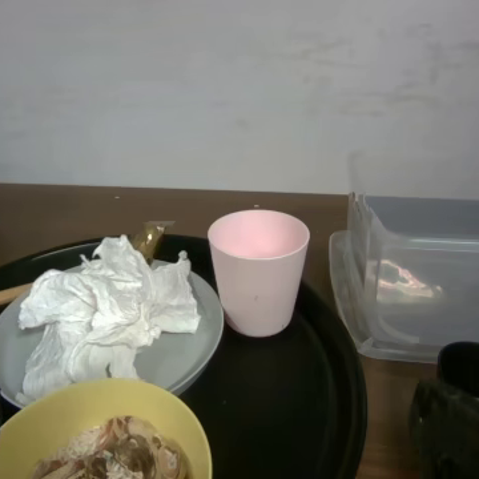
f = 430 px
The pink cup — how wide is it in reality? In mm, please.
Answer: 63 mm.
Roughly how long would you say the pink cup is? In mm, please.
Answer: 102 mm.
what is distance of the plate at <172, 361> to the camera
In mm, please.
Answer: 331 mm.
How much distance separates the camera from the yellow bowl? In mm, please.
Answer: 255 mm.
